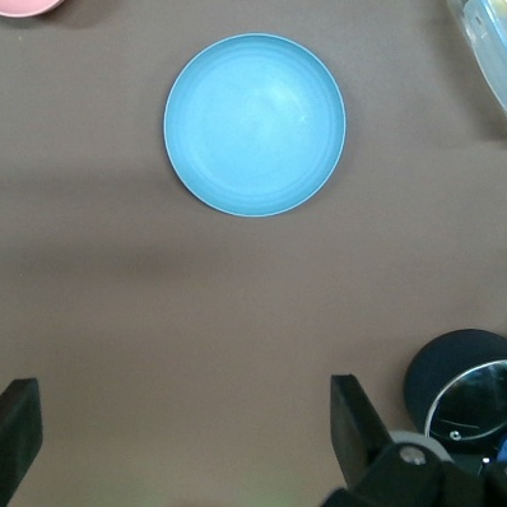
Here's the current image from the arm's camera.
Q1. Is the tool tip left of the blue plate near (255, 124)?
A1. yes

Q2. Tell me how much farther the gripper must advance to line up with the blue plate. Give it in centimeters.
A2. 40.6 cm

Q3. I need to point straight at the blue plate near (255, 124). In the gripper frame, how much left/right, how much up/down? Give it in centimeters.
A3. right by 5.5 cm and up by 10.2 cm

